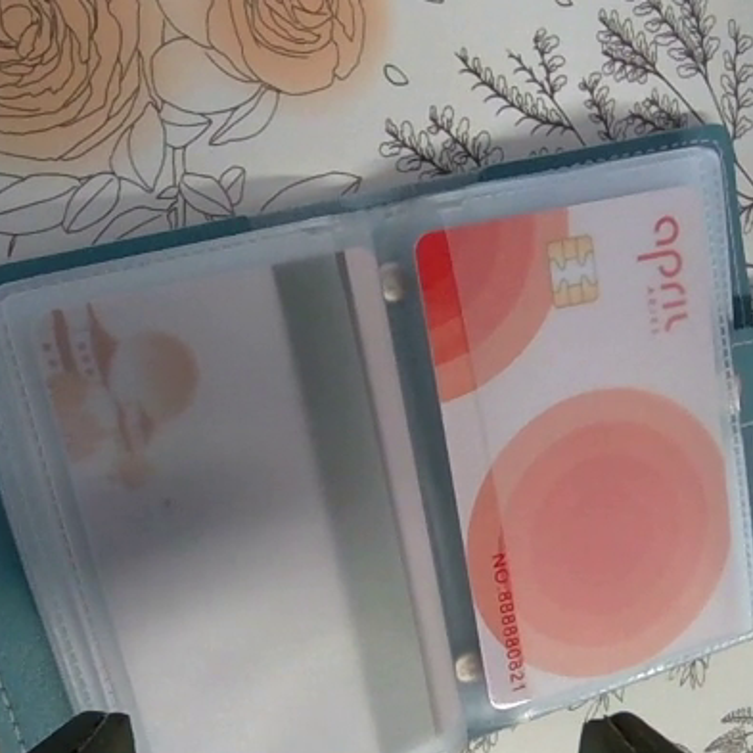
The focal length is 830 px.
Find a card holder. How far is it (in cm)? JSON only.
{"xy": [182, 451], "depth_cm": 12.1}
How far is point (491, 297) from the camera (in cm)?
13.7
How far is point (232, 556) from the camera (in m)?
0.127
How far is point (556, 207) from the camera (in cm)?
13.8
